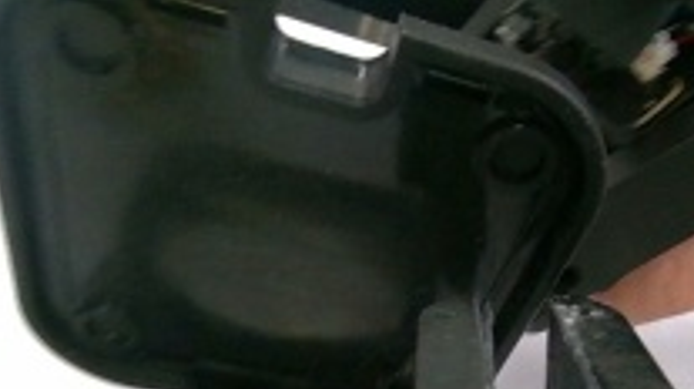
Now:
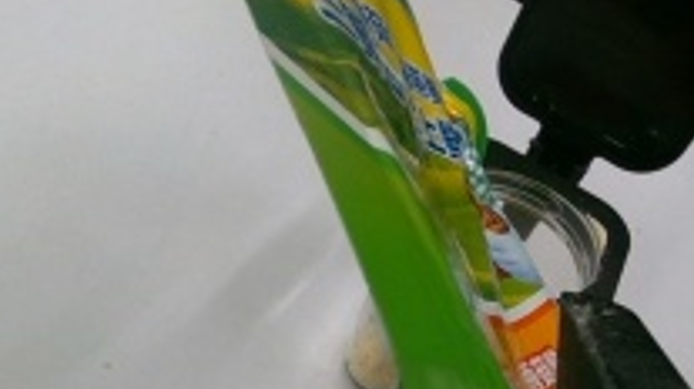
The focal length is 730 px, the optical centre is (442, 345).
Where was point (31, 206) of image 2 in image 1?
out of view
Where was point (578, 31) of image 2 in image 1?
[163, 238]
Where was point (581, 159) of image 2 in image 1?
out of view
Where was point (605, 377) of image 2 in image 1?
on the gripper
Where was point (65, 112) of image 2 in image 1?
out of view
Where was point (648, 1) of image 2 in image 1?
[294, 153]
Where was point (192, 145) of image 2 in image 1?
out of view
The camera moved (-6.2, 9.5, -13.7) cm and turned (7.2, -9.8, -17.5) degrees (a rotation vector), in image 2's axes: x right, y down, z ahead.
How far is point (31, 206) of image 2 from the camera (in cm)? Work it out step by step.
Same point in image 1: out of view, so can't triangulate
Estimated depth ~ 28.1 cm
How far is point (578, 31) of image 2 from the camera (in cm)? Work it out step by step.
Same point in image 1: (163, 238)
Lens distortion: small
Corrected for the turn = (163, 238) rotated by (-7.2, 9.8, 17.5) degrees = (328, 276)
Parallax in x = 328 - 578 = -250 px
Pixels from centre = 328 - 442 = -114 px
Depth = (focal length * move right - pixels from centre * move ahead) / parallax = (730 * (-6.2) - (-114) * (-13.7)) / (-250) = (-4526 - 1561.8) / (-250) = -6087.8 / (-250) = 24.4 cm
